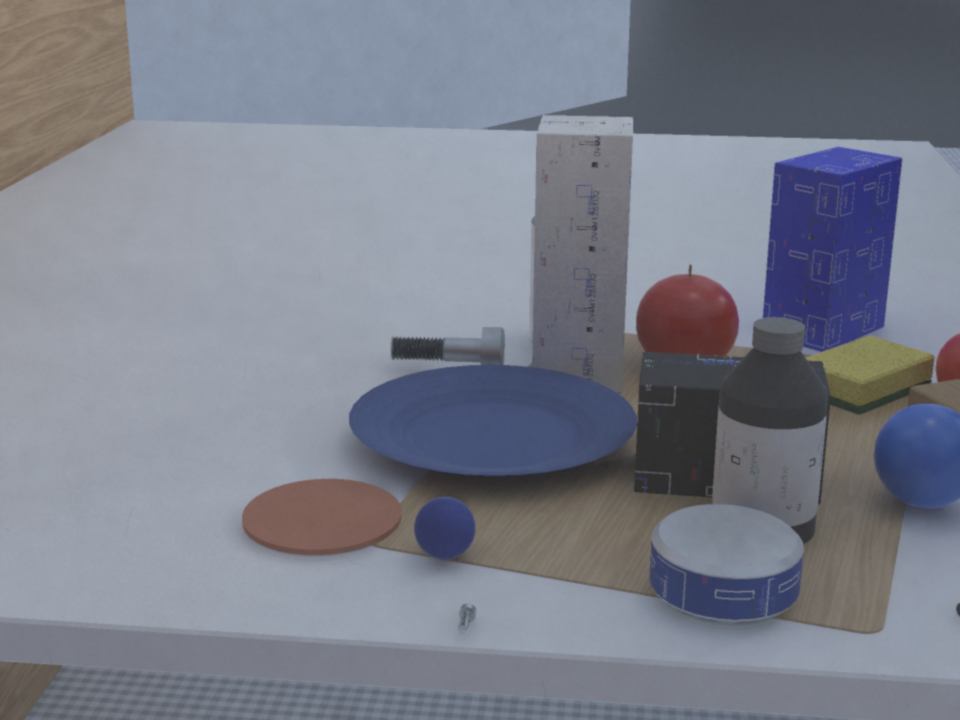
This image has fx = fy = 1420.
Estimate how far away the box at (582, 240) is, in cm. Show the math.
True size ≈ 19.7 cm
Edges: (579, 375), (585, 116)
Size in the image = √((585 − 579)² + (375 − 116)²) = 259 px
Depth = focal length × true size / size in the image = 1420 × 19.7 / 259 = 108.0 cm
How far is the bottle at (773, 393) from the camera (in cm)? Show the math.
True size ≈ 11.6 cm
Edges: (764, 511), (780, 317)
Size in the image = √((780 − 764)² + (511 − 317)²) = 195 px
Depth = focal length × true size / size in the image = 1420 × 11.6 / 195 = 84.5 cm
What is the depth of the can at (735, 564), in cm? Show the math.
True size ≈ 8.2 cm
Edges: (650, 557), (801, 570)
Size in the image = √((801 − 650)² + (570 − 557)²) = 152 px
Depth = focal length × true size / size in the image = 1420 × 8.2 / 152 = 76.6 cm
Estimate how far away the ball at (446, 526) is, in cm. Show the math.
True size ≈ 3.6 cm
Edges: (423, 550), (466, 506)
Size in the image = √((466 − 423)² + (550 − 506)²) = 62 px
Depth = focal length × true size / size in the image = 1420 × 3.6 / 62 = 82.5 cm
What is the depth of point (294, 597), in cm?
80.5
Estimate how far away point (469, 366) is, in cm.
109.8
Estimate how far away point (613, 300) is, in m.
1.073
